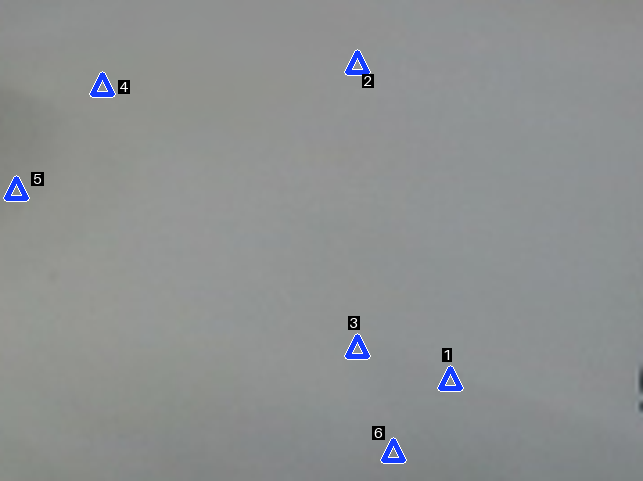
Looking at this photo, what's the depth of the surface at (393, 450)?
0.189 m
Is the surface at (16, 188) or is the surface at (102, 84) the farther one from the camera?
The surface at (102, 84)
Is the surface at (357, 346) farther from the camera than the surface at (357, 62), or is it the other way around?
The surface at (357, 62)
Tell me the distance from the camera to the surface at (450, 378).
0.202 m
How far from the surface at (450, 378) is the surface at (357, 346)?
0.024 m
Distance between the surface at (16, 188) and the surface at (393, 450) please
0.156 m
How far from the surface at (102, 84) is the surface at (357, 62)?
0.101 m
